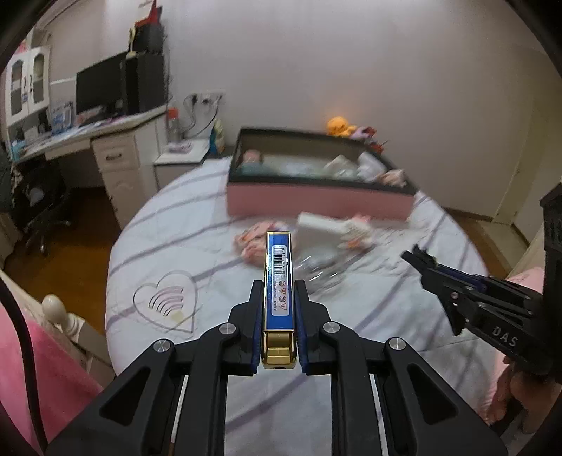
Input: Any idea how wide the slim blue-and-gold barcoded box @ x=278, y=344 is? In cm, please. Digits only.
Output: 1.4
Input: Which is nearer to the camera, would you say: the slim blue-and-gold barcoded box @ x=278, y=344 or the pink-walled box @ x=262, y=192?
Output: slim blue-and-gold barcoded box
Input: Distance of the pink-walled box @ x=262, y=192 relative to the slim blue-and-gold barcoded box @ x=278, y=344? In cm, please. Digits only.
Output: 19.6
